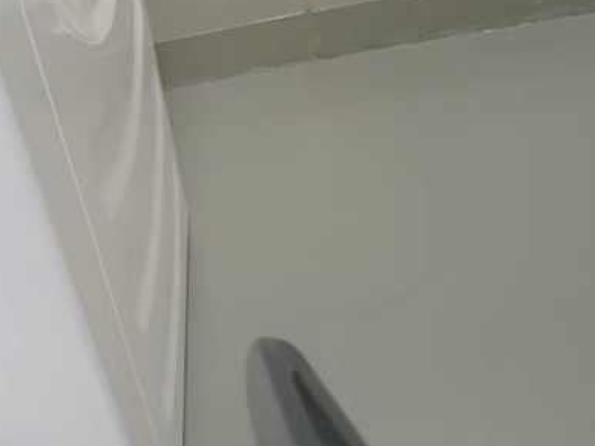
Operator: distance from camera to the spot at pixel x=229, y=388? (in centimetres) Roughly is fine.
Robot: The depth is 62 cm.
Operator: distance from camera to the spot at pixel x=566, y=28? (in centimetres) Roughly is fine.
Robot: The depth is 103 cm.
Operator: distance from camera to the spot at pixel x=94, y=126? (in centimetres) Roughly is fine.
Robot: The depth is 38 cm.
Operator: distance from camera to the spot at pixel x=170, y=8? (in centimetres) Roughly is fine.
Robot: The depth is 104 cm.
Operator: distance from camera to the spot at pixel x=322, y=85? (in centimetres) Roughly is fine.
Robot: The depth is 99 cm.
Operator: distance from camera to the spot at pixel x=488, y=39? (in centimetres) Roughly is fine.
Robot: The depth is 103 cm.
